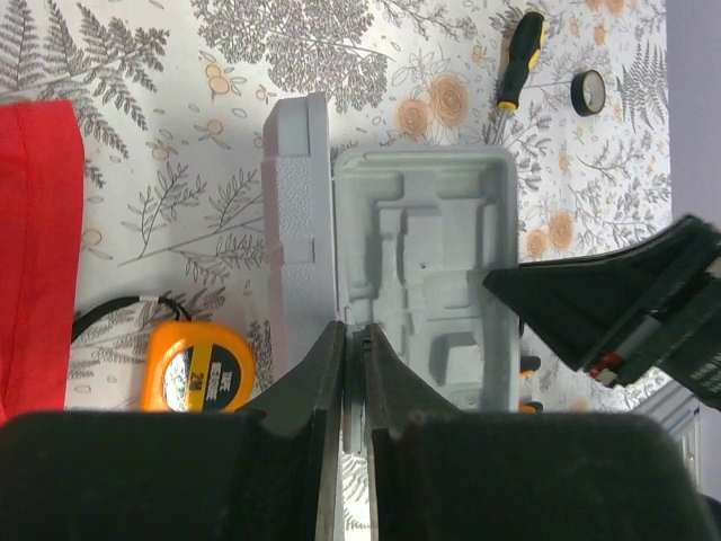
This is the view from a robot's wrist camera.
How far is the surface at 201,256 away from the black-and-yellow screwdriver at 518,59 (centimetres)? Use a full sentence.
The surface at 201,256 and the black-and-yellow screwdriver at 518,59 sit about 29.7 centimetres from each other.
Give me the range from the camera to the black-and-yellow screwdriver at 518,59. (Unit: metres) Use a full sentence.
From the lens, the black-and-yellow screwdriver at 518,59 is about 0.357 metres away.
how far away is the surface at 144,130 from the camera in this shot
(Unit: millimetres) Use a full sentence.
Along the camera's viewing axis, the surface at 144,130 is 228 millimetres out.
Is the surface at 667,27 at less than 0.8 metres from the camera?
yes
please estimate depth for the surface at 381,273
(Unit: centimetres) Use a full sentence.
Relative to the camera, the surface at 381,273 sits at a depth of 28.7 centimetres.
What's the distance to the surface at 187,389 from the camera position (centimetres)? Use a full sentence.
The surface at 187,389 sits 22.9 centimetres from the camera.
